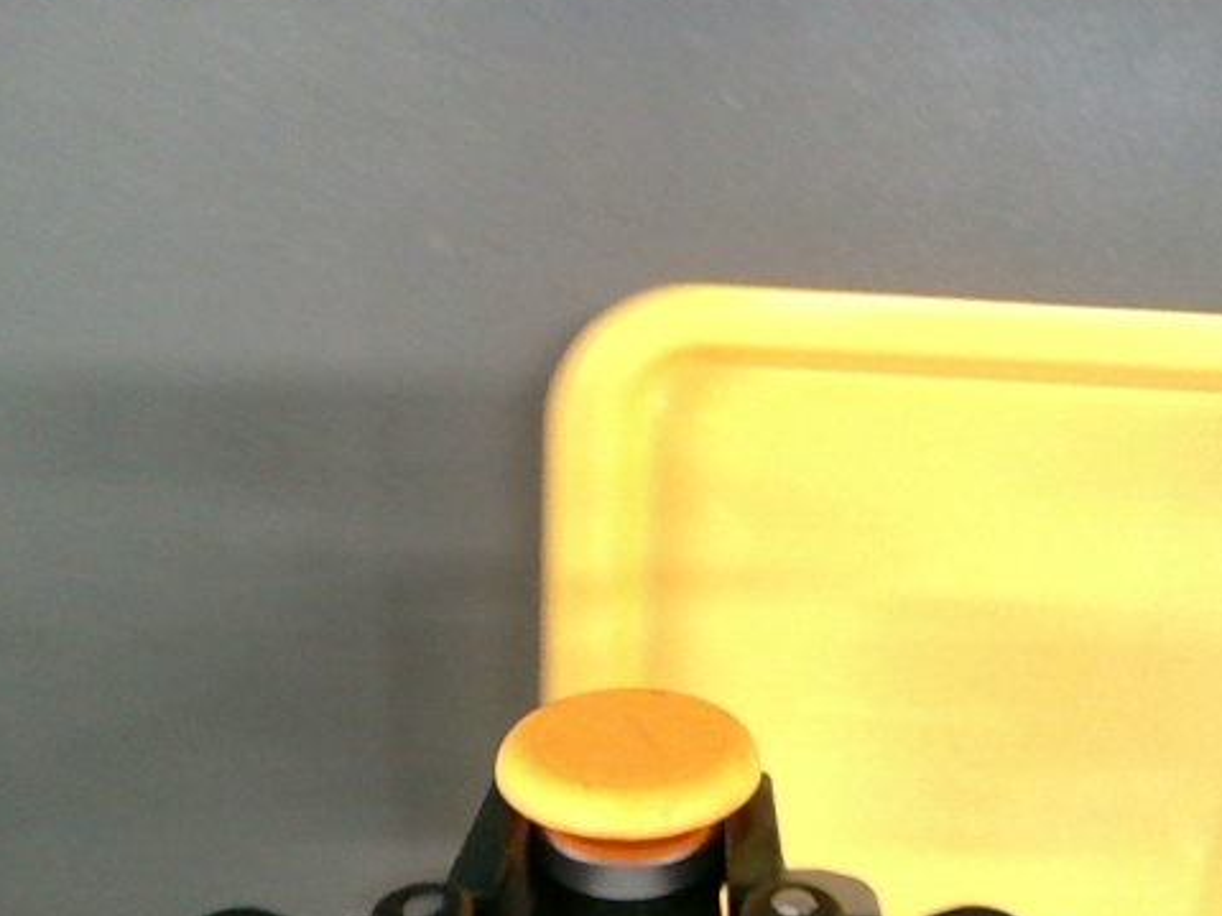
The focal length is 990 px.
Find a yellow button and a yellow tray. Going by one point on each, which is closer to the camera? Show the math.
Yellow button: pixel (631, 766), depth: about 13.1 cm
Yellow tray: pixel (1085, 608), depth: about 28.7 cm
Comparison: 13.1 < 28.7
Closer to the camera: yellow button
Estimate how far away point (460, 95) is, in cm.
24.9
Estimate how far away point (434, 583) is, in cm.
28.7
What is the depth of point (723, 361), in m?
0.265
